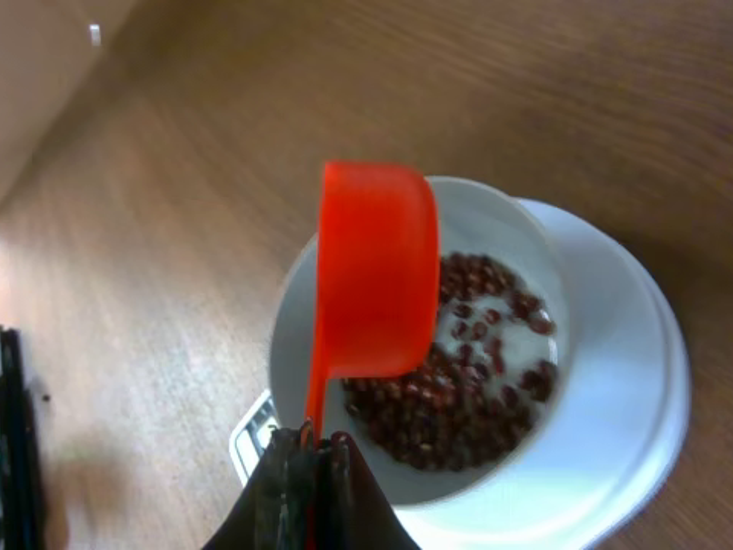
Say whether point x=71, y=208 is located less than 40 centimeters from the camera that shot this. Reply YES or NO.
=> NO
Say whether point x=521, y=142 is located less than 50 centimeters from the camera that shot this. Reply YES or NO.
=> YES
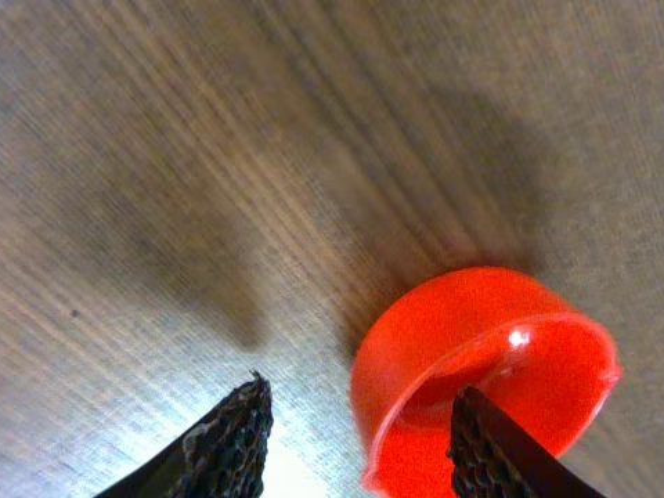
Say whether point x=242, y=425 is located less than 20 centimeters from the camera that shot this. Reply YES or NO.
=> YES
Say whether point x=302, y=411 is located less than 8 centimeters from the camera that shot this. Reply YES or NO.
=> NO
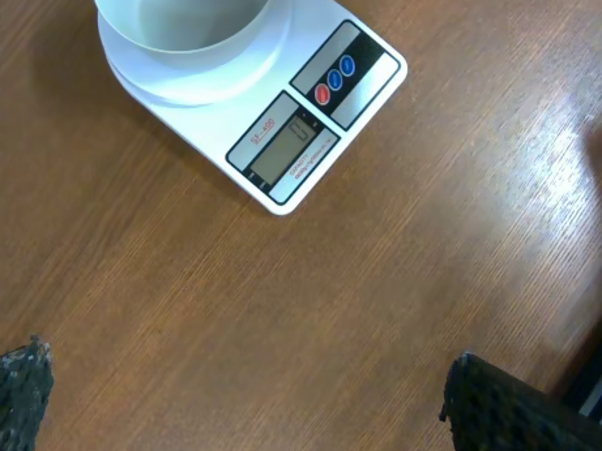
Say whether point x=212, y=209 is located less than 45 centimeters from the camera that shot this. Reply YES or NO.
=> YES
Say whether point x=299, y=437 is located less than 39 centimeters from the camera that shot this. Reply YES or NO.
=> YES
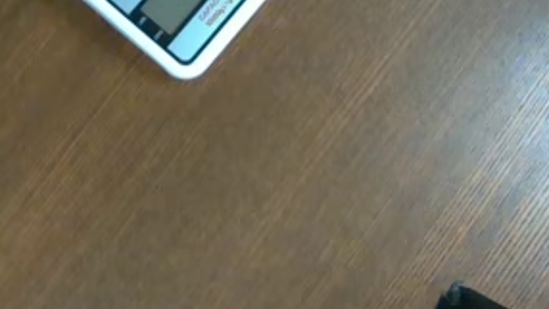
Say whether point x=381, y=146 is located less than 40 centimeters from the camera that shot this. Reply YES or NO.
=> YES
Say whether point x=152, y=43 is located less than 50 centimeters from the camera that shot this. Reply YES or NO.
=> YES
